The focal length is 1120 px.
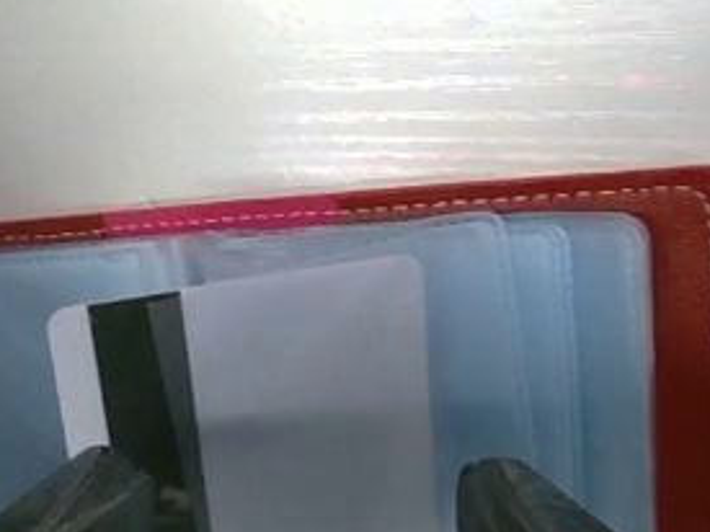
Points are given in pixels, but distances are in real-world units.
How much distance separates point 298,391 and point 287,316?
0.011 meters

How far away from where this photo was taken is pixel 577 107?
16.2 cm

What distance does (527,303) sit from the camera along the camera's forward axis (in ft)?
0.544

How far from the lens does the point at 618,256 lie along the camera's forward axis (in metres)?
0.163

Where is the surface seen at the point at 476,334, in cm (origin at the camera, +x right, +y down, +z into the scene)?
(1.8, 1.0, 16.8)

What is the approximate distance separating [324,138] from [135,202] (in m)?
0.036

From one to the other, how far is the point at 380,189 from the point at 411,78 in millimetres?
18

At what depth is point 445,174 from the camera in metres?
0.171

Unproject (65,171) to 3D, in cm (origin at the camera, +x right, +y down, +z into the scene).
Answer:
(-5.0, -1.6, 19.3)

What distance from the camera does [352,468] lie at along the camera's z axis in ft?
0.538

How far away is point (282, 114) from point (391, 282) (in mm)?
35

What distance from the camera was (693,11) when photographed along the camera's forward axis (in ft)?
0.508

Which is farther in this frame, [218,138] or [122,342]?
[218,138]

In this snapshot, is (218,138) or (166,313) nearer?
(166,313)

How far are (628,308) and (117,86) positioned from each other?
90 mm

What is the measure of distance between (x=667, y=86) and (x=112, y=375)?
0.087 m

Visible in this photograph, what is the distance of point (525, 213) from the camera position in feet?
0.550

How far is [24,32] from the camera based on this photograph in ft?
0.621

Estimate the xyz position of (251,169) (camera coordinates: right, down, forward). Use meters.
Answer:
(-0.017, -0.015, 0.181)

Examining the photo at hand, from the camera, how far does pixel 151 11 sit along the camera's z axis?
0.594ft
